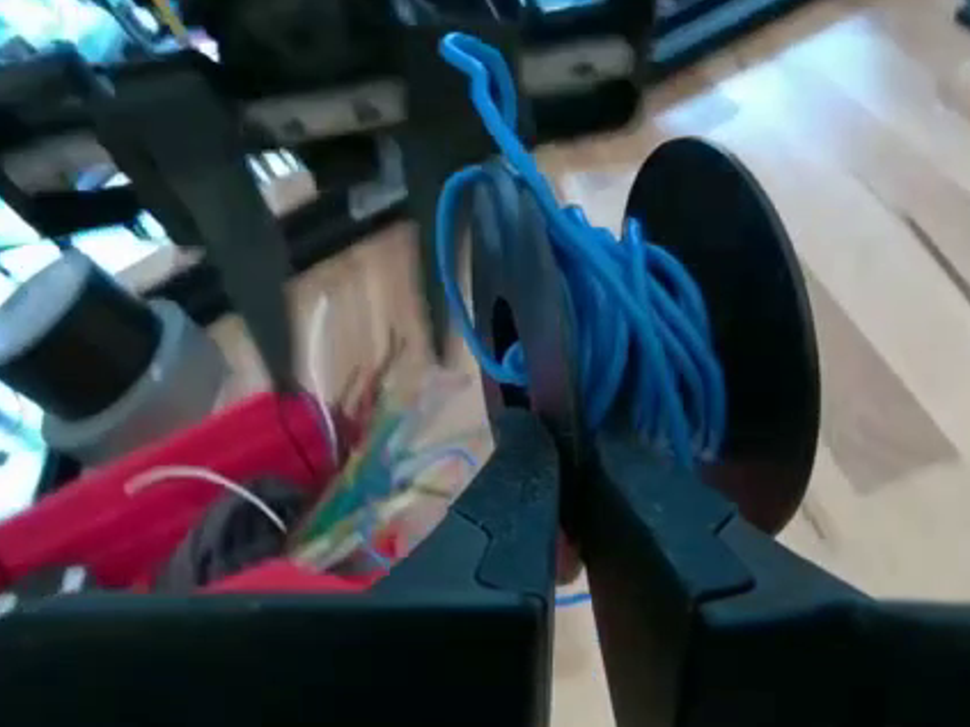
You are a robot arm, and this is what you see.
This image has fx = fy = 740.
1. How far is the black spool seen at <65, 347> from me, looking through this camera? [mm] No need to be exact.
498
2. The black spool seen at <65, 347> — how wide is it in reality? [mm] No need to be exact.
110
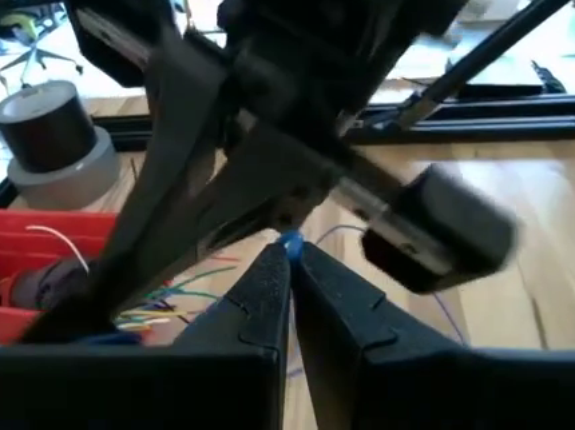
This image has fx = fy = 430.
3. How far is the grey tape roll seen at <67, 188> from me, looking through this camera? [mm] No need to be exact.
530
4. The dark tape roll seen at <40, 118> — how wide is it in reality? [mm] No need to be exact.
98
